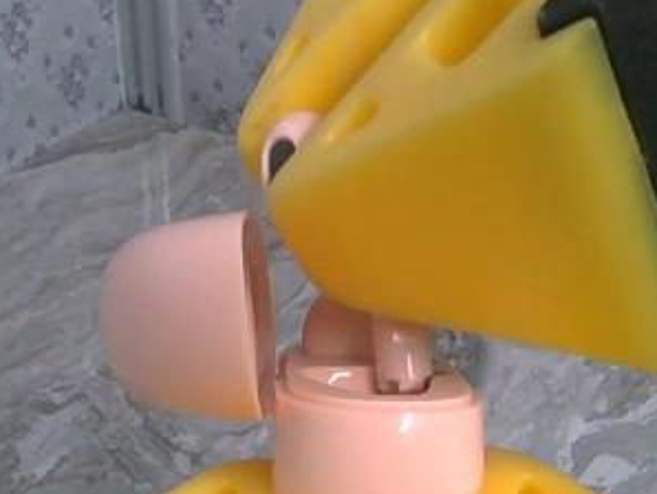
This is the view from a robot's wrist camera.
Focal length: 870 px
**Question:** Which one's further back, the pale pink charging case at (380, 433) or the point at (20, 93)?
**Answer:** the point at (20, 93)

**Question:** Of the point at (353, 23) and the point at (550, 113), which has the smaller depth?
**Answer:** the point at (550, 113)

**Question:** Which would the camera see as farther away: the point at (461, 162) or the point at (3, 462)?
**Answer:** the point at (3, 462)

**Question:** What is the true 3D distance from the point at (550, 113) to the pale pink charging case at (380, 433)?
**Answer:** approximately 31 mm

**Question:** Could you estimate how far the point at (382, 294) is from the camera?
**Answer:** approximately 84 mm

